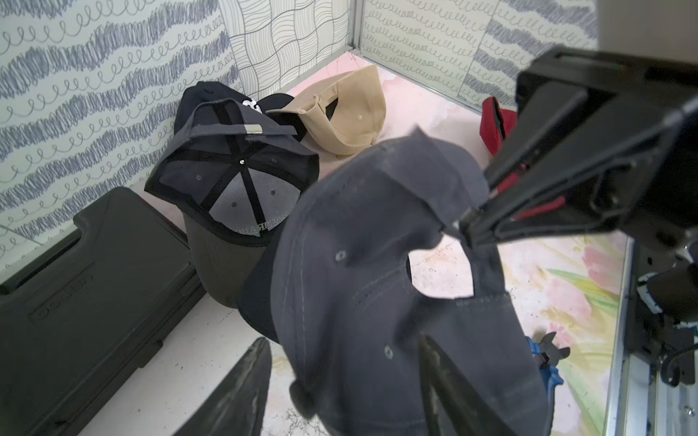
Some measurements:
fingertip-to-black case located at <87, 271> distance (centimetres) = 35.3
the upturned cap located at <234, 177> left or right of hand = left
